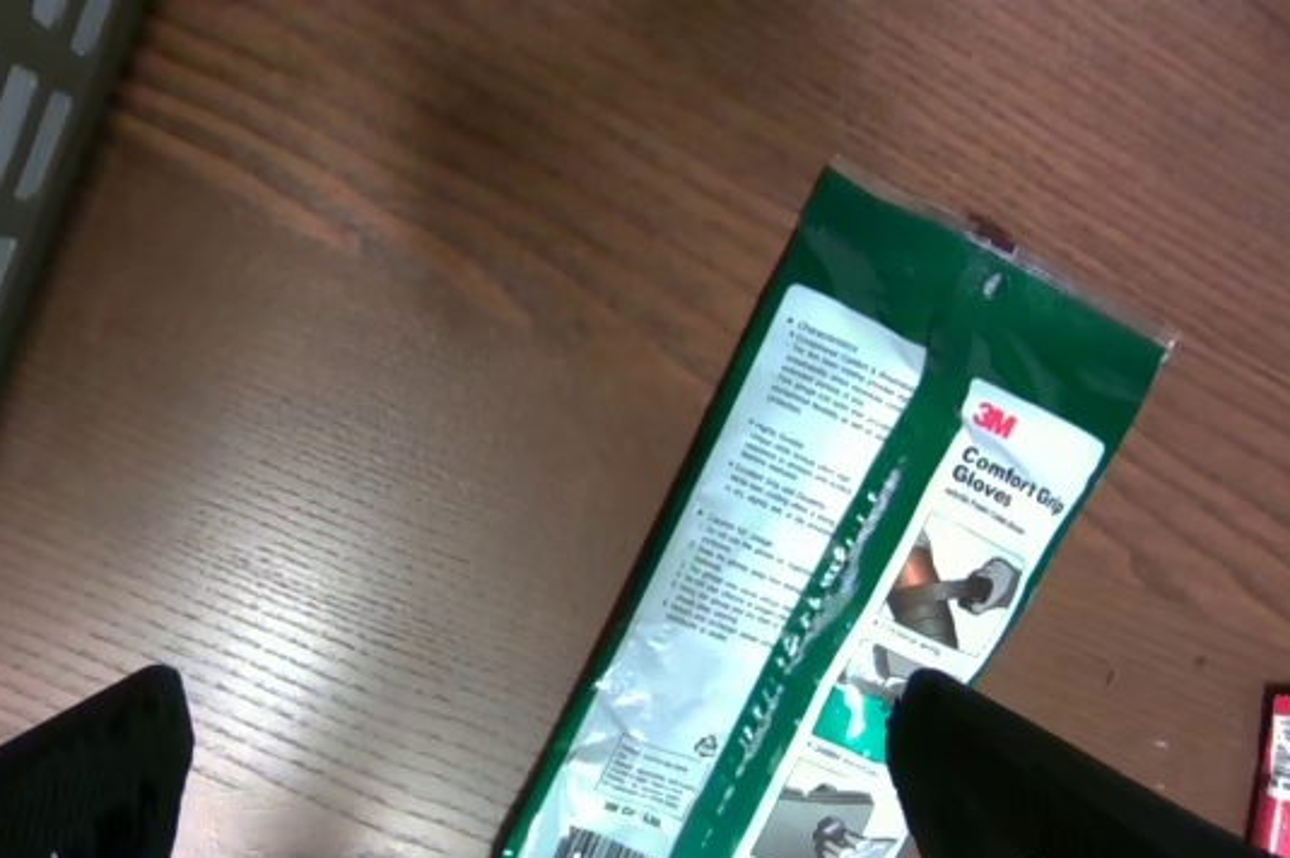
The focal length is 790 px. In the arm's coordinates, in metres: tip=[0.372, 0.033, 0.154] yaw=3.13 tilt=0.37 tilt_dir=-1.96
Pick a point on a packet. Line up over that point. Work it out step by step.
Packet: pixel (931, 389)
Going straight down, the gripper lands at: (460, 484)
Gap right in the image ≈ 0.156 m
Gap up in the image ≈ 0.032 m
Image right, in the arm's axes = (cos(yaw), sin(yaw)) = (cos(3.13), sin(3.13)) = (-1.000, 0.012)
Image up, in the arm's axes = (-sin(yaw), cos(yaw)) = (-0.012, -1.000)
Move = gap right * image right + gap up * image up = 0.156 * (-1.000, 0.012) + 0.032 * (-0.012, -1.000) = (-0.156, -0.030) m
Target = tip + move = (0.372, 0.033) + (-0.156, -0.030) = (0.216, 0.003) m
Length of the move = sqrt((-0.156)^2 + (-0.030)^2) = 0.159 m
Lined up before the move (within 0.02 m)? 0.159 >= 0.02, so no
